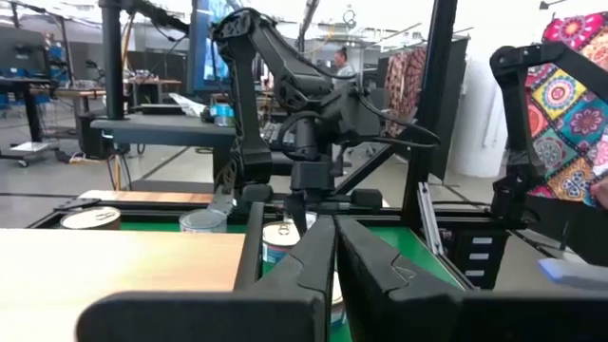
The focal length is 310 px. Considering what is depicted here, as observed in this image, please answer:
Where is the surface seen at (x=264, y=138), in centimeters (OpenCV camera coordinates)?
(-9.1, -7.7, 66.5)

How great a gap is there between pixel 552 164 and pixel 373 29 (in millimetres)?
3393

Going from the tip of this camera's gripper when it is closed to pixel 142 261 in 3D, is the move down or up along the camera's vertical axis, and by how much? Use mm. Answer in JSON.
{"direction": "down", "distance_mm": 48}

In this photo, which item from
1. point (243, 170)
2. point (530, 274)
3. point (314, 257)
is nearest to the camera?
point (314, 257)

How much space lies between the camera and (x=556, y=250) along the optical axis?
7.948ft

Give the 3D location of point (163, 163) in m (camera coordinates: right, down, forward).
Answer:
(-1.619, -0.113, 3.477)

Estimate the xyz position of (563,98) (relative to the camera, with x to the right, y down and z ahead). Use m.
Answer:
(1.869, -0.549, 2.212)

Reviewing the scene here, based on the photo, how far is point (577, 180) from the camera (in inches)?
83.86

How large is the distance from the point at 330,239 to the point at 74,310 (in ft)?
0.62

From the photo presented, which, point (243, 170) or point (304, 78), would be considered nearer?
point (304, 78)

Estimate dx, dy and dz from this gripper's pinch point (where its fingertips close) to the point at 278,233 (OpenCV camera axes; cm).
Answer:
(-5.7, 8.1, 40.9)

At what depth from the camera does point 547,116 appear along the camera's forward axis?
7.634ft

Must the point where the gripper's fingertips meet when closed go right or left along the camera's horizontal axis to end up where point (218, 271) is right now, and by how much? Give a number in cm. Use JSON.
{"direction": "left", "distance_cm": 7.7}

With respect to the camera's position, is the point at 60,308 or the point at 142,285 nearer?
the point at 60,308

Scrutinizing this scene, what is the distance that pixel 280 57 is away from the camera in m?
0.47

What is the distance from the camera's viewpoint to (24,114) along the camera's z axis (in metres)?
3.84

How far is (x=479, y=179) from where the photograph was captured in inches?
149.29

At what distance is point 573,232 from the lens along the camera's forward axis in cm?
235.6

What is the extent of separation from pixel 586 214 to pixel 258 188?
2834 millimetres

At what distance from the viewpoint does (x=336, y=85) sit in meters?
0.42

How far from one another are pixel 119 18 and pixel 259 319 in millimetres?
1082

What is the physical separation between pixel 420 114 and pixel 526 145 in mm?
251

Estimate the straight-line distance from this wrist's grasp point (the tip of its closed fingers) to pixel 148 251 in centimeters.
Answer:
20.2

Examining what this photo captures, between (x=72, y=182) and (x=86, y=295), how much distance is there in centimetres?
338.2

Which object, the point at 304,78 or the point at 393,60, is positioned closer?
the point at 304,78

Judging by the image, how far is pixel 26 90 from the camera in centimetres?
328.5

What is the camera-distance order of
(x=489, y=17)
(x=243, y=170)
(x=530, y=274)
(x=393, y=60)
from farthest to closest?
(x=393, y=60) > (x=489, y=17) > (x=530, y=274) > (x=243, y=170)
